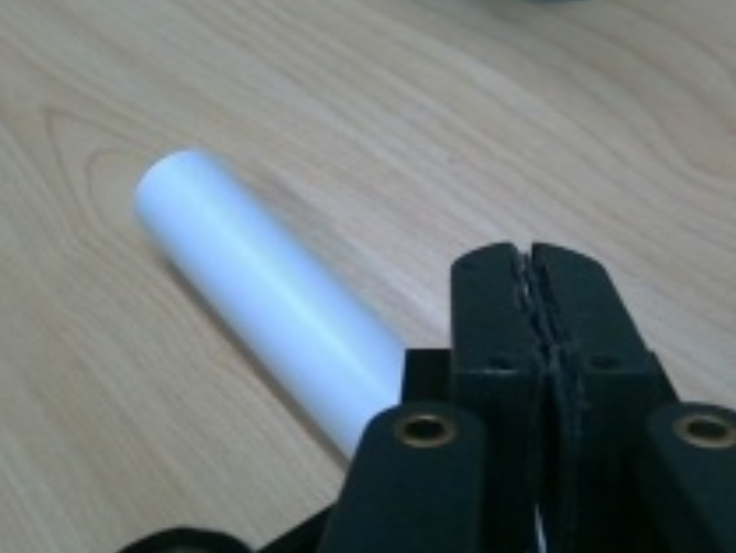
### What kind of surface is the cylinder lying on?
A light wood-grain surface

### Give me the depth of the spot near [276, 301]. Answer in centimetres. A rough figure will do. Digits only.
17

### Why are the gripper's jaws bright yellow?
They aren't yellow; they're black.

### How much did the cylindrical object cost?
The photo doesn't show its price, so I can't tell.

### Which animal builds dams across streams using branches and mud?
The beaver

